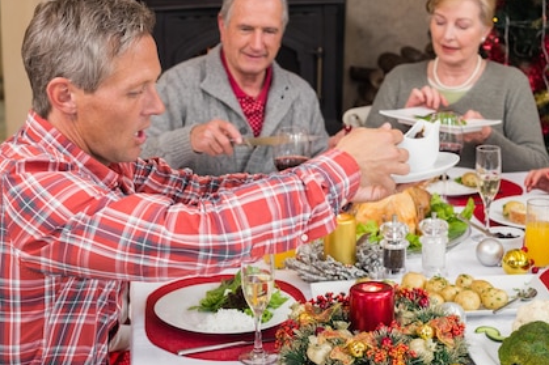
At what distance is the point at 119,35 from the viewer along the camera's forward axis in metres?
1.75

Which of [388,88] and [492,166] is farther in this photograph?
[388,88]

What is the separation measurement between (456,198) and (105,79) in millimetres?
1350

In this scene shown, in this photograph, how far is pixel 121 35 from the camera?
5.73ft

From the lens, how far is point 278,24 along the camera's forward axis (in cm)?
313

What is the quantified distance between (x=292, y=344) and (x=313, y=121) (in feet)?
5.27

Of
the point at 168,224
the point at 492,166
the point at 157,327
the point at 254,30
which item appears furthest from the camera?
the point at 254,30

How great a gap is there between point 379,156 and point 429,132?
0.97 ft

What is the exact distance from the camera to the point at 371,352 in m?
1.67

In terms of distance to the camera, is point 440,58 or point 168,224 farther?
point 440,58

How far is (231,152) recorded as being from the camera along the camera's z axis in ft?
8.97

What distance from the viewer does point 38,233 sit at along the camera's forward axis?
1.65 m

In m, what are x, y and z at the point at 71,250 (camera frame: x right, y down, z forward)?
(-0.31, 0.10, 1.64)

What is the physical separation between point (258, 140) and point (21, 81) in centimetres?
269

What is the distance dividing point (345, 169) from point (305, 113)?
4.95ft

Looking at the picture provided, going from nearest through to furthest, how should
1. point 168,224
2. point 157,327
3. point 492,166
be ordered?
point 168,224 → point 157,327 → point 492,166

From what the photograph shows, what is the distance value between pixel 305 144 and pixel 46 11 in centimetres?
125

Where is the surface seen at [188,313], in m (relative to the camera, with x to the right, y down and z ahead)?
(-0.16, 0.25, 2.01)

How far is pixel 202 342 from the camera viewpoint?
6.25 ft

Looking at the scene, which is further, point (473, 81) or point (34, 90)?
point (473, 81)

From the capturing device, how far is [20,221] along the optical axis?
1672 mm

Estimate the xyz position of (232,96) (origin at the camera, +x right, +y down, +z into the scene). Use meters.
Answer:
(-0.12, -0.25, 3.15)

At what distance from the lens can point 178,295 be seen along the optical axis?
82.9 inches
